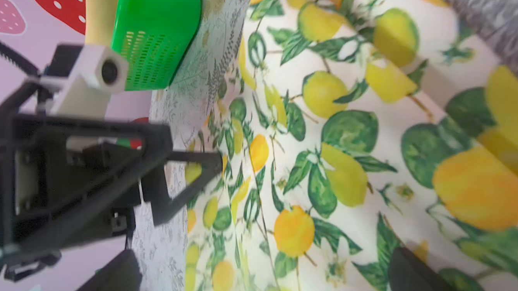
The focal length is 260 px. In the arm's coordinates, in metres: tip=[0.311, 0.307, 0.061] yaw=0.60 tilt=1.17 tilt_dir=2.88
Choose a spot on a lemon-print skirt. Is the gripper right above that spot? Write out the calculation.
Lemon-print skirt: at (386, 142)
Spot straight below the gripper: (330, 254)
Error right in the picture: about 0.036 m
Error up in the picture: about 0.040 m
Picture right, in the arm's axes = (cos(yaw), sin(yaw)) = (cos(0.60), sin(0.60)) = (0.825, 0.565)
Picture up, in the arm's axes = (-sin(yaw), cos(yaw)) = (-0.565, 0.825)
Move = error right * picture right + error up * picture up = 0.036 * (0.825, 0.565) + 0.040 * (-0.565, 0.825) = (0.007, 0.053) m
Target = tip + move = (0.311, 0.307) + (0.007, 0.053) = (0.318, 0.360) m
Length of the move = sqrt(0.007^2 + 0.053^2) = 0.053 m
Lined up (within 0.02 m)? 0.053 >= 0.02, so no
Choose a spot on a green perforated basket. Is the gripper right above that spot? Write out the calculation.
Green perforated basket: at (159, 12)
Spot straight below the gripper: (330, 254)
Error right in the picture: about -0.198 m
Error up in the picture: about 0.225 m
Picture right, in the arm's axes = (cos(yaw), sin(yaw)) = (cos(0.60), sin(0.60)) = (0.825, 0.565)
Picture up, in the arm's axes = (-sin(yaw), cos(yaw)) = (-0.565, 0.825)
Move = error right * picture right + error up * picture up = -0.198 * (0.825, 0.565) + 0.225 * (-0.565, 0.825) = (-0.290, 0.074) m
Target = tip + move = (0.311, 0.307) + (-0.290, 0.074) = (0.021, 0.381) m
Length of the move = sqrt((-0.290)^2 + 0.074^2) = 0.299 m
Lined up (within 0.02 m)? 0.299 >= 0.02, so no
